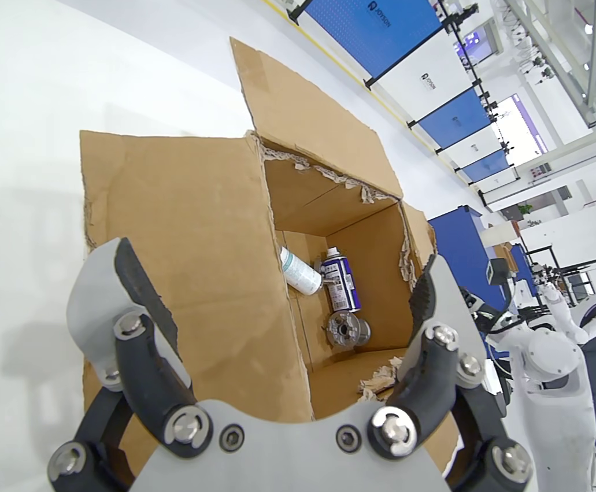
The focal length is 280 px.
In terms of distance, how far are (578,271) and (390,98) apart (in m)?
3.847

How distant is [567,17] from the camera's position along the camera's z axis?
4.805 metres

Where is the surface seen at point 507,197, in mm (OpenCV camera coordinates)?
(4441, -1033, 5824)

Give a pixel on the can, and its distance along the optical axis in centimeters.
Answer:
(341, 284), 45.8 centimeters

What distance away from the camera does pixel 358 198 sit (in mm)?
392

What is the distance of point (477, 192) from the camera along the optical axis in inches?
241.06

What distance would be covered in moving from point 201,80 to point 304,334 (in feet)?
1.424

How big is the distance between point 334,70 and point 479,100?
8.450 ft

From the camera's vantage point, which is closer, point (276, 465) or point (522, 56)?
point (276, 465)

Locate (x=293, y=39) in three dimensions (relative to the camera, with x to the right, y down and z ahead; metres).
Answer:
(-0.038, -1.977, 2.588)

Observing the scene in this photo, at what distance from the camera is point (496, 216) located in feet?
19.954

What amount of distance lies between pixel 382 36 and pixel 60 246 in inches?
151.11

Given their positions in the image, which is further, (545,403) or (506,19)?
(506,19)

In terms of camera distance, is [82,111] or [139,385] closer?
[139,385]

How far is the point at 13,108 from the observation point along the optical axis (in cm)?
23.5

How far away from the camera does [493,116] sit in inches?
180.70

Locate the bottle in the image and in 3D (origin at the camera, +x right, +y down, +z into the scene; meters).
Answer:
(300, 274), at (0.004, 0.041, 0.392)

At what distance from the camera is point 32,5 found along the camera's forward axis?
0.273 meters

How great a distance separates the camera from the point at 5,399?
0.172 metres
